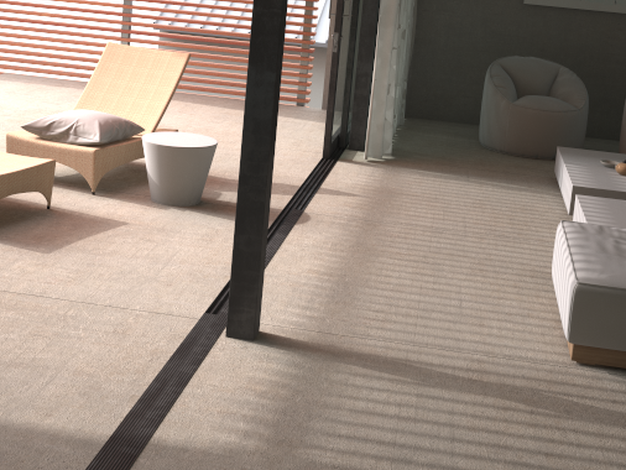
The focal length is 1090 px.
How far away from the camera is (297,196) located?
7.24 metres

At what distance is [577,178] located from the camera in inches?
291

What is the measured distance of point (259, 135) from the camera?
14.8 ft

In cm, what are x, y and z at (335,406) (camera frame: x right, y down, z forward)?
(8, 63, 418)

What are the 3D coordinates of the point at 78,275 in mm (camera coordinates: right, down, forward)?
(-1140, 190, 5394)

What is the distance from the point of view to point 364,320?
16.7ft

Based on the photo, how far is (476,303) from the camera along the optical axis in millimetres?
5470

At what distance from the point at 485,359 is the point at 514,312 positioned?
68 centimetres

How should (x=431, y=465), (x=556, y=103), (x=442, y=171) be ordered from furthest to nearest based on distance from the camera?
(x=556, y=103), (x=442, y=171), (x=431, y=465)

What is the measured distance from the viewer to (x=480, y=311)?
211 inches

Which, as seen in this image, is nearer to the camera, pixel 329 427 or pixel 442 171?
pixel 329 427

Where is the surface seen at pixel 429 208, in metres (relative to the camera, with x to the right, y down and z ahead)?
(0.77, -0.18, 7.26)

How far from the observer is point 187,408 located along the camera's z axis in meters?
4.05

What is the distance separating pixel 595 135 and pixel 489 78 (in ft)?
5.52

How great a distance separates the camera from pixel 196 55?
36.2ft

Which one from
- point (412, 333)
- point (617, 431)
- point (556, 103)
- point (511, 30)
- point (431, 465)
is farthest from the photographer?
point (511, 30)

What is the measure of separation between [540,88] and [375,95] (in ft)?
6.28

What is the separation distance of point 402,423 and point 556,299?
5.98ft

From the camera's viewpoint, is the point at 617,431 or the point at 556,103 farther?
the point at 556,103

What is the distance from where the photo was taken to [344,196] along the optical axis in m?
7.38

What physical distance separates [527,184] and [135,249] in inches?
138

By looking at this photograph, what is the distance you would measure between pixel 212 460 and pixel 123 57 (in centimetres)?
465

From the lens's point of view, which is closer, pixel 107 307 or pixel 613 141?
pixel 107 307
